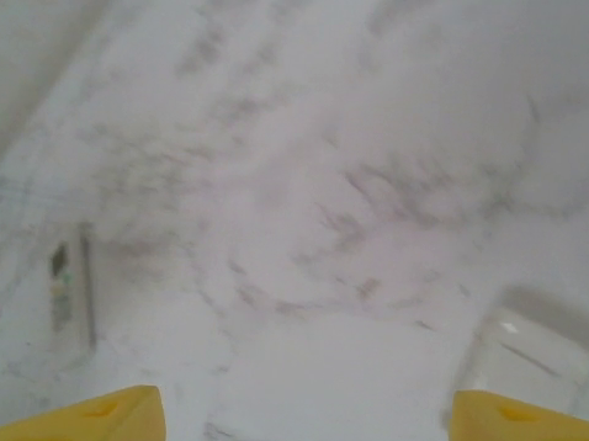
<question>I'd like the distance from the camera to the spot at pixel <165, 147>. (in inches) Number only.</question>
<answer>15.4</answer>
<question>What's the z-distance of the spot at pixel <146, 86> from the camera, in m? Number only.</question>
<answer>0.432</answer>
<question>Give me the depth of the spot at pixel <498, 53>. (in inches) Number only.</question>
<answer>8.0</answer>
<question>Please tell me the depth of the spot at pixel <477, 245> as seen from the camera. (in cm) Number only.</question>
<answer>19.6</answer>
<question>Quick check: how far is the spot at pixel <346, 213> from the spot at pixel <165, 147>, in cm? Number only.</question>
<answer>20.0</answer>
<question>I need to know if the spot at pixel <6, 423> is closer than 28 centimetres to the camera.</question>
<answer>nope</answer>
